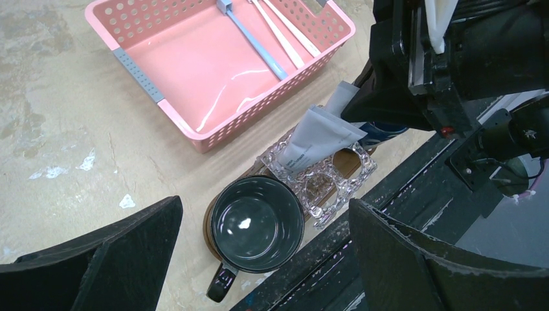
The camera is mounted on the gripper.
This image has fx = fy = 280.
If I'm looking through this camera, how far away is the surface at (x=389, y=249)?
9.4 centimeters
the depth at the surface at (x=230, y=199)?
30.4 centimeters
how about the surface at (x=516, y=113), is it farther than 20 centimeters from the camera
yep
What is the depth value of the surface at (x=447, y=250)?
7.9 centimeters
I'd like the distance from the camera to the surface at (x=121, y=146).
36.1 centimeters
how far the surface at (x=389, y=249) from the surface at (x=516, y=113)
47.8 centimeters
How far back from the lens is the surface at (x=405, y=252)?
8.2 centimeters
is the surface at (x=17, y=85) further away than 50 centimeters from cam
nope
